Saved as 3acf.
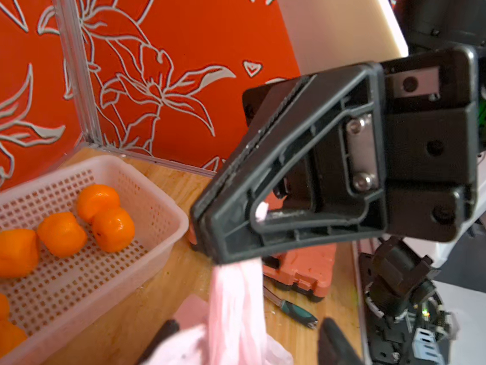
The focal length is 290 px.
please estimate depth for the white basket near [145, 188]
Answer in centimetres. 54.5 cm
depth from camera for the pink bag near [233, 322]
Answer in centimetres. 9.2 cm
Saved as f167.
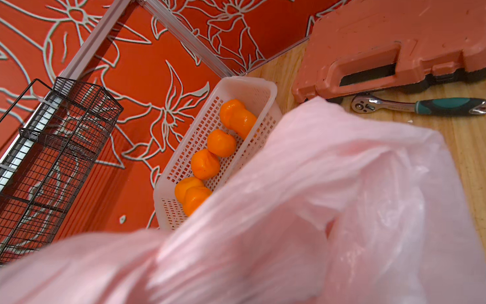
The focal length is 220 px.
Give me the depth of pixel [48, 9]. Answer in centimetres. 51.4 cm
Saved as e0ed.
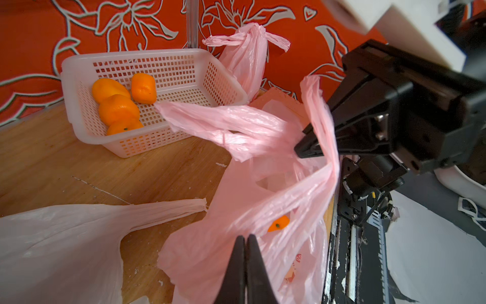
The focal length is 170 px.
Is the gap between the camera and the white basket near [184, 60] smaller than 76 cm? yes
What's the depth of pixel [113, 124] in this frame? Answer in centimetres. 35.9 cm
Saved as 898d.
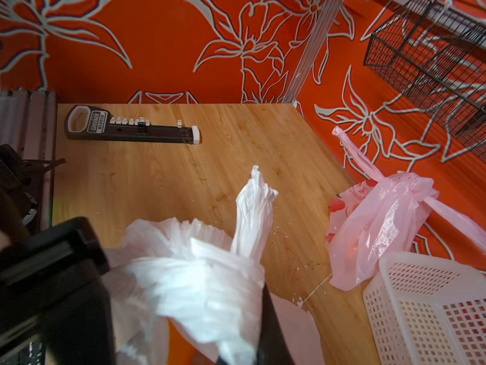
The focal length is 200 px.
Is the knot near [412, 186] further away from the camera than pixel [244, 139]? no
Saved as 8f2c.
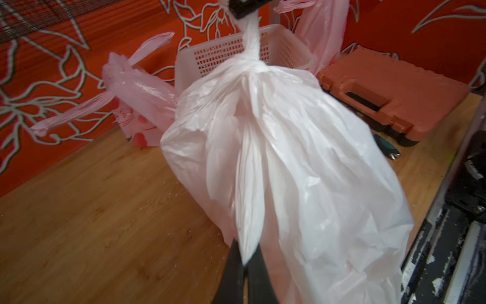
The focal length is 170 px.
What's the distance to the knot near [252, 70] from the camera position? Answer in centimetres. 11.8 cm
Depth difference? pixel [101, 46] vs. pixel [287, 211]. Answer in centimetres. 34.5 cm
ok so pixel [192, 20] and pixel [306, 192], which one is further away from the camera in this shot pixel [192, 20]
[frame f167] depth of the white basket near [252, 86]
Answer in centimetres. 47.5 cm
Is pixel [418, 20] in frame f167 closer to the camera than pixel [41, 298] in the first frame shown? yes
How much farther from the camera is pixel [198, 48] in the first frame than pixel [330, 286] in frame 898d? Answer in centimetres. 25.9 cm
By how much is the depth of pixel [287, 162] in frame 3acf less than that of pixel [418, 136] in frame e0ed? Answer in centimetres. 4.6 cm
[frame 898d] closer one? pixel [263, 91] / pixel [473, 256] pixel [473, 256]
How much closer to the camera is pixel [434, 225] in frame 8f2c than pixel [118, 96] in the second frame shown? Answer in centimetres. 33.2 cm
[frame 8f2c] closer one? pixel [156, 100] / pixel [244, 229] pixel [244, 229]
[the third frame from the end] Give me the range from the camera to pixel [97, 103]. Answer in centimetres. 39.9 cm
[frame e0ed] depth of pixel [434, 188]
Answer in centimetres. 55.9 cm
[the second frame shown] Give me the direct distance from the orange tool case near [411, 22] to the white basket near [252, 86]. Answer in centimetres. 27.3 cm
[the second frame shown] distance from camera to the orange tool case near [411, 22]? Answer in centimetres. 31.4 cm
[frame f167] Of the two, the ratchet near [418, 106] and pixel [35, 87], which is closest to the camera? the ratchet near [418, 106]
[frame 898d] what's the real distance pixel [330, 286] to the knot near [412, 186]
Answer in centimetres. 23.3 cm
